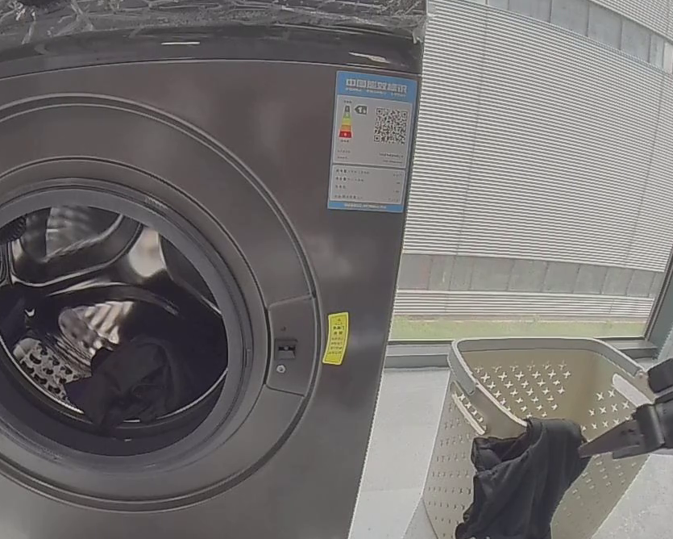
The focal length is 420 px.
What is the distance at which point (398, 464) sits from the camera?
868 mm

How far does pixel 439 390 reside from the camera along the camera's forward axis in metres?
1.176

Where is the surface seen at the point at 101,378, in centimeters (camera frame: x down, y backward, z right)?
(12.7, -45.2, -28.9)

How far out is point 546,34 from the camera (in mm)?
1129

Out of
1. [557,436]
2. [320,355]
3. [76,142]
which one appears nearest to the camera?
[76,142]

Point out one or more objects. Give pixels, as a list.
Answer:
- drum (37, 275)

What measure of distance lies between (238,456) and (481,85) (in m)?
1.136

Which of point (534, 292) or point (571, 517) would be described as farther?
point (534, 292)

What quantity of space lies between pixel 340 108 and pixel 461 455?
54.5cm

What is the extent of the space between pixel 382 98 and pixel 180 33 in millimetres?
160

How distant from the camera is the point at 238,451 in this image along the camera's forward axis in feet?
1.372

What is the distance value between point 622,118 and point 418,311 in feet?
3.138

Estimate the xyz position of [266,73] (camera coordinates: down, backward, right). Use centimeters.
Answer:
(-14.9, -30.5, -4.9)

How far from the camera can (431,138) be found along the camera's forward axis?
1145 mm

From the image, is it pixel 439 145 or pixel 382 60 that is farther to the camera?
pixel 439 145

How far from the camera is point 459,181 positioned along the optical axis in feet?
3.949

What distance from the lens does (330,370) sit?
15.69 inches

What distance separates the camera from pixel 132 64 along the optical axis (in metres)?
0.282
